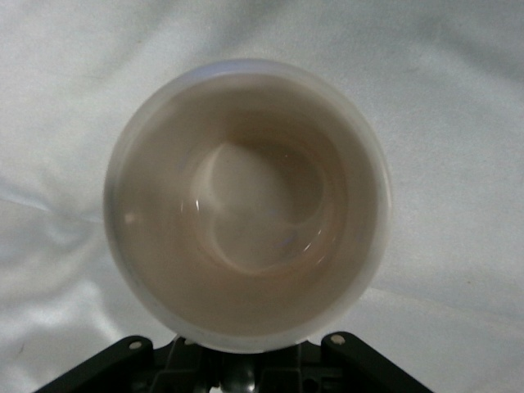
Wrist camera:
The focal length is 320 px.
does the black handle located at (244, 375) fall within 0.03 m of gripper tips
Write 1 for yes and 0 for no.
0
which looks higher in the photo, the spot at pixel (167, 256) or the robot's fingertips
the spot at pixel (167, 256)
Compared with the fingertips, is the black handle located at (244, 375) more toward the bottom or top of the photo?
bottom
